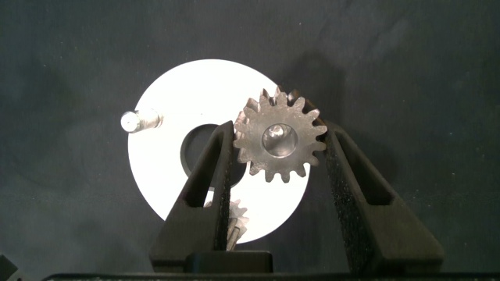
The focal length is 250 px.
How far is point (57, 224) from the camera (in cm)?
23.7
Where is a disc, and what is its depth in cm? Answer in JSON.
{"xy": [198, 94], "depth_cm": 17.8}
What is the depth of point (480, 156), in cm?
15.6
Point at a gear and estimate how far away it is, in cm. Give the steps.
Pixel: (276, 143)
Edges: (238, 117), (313, 151)
Size in pixels = √((313 - 238)² + (151 - 117)²) = 82 px
Actual size ≈ 3.5 cm
Distance = focal length · actual size / size in pixels = 250 · 3.5 / 82 = 10.7 cm
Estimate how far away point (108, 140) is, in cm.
20.7
